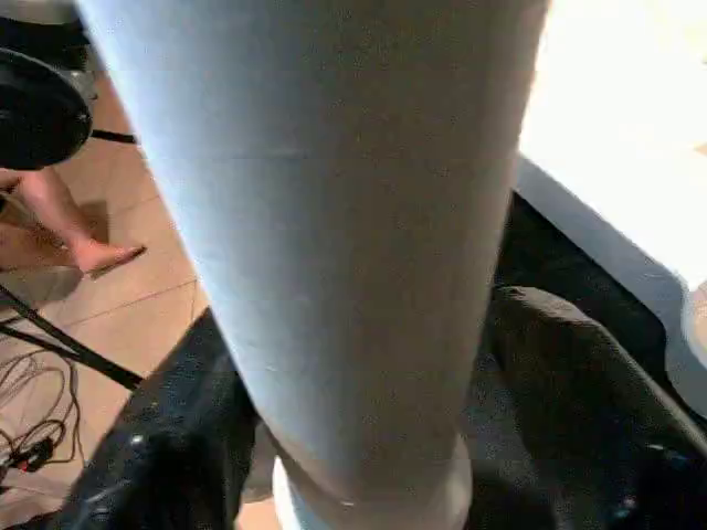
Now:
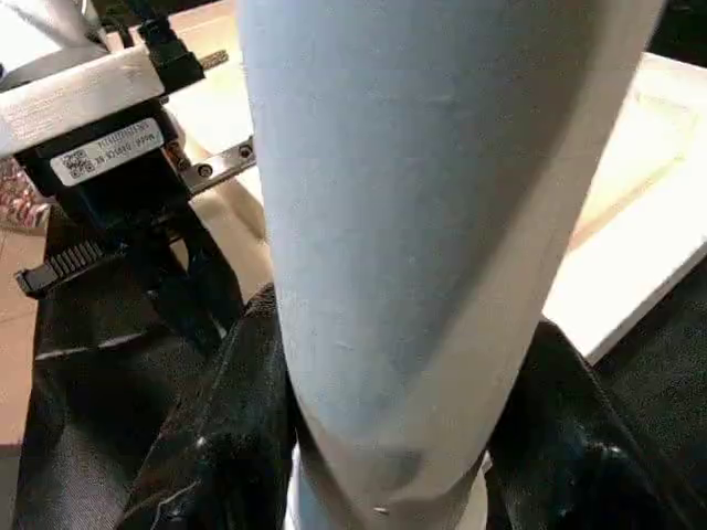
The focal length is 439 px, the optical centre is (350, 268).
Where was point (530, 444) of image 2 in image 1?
on the gripper
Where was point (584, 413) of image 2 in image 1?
on the gripper
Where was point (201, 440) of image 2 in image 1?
on the gripper
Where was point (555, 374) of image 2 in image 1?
on the gripper
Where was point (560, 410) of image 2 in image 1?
on the gripper
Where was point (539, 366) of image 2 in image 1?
on the gripper
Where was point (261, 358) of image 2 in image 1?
on the gripper
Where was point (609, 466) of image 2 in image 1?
on the gripper
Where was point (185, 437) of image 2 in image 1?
on the gripper
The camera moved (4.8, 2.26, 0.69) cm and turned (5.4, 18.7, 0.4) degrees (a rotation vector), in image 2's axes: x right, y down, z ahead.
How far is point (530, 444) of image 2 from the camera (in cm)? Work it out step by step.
Match in image 1: it moves with the camera, so can't triangulate
Depth ≈ 6.9 cm
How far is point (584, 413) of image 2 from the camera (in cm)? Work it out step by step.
Match in image 1: it moves with the camera, so can't triangulate
Depth ≈ 6.3 cm
